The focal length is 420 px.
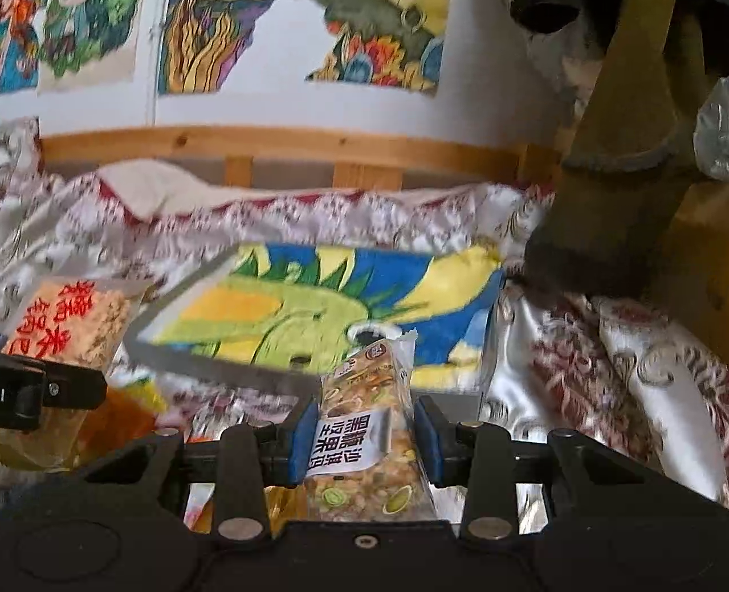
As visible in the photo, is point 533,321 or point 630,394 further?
point 533,321

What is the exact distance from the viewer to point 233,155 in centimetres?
69.4

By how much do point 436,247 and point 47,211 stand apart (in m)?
0.60

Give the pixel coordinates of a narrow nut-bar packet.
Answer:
(370,452)

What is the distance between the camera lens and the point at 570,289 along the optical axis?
40.2 centimetres

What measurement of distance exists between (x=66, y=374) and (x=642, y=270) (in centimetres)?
48.2

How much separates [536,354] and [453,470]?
0.30m

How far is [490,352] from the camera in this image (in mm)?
350

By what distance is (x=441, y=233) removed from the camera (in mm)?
636

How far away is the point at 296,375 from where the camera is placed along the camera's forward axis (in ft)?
1.08

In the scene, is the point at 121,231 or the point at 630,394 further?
the point at 121,231

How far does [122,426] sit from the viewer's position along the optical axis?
0.825 feet

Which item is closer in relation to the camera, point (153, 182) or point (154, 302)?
point (154, 302)

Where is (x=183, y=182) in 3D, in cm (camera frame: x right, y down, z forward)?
(-31.0, -19.7, 67.1)

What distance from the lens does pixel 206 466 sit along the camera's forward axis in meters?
0.08

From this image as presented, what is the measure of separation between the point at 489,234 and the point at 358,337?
24.9 centimetres

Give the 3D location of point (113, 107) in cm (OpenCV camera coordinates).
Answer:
(-50.2, -38.0, 68.7)

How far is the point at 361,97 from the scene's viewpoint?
28.52 inches
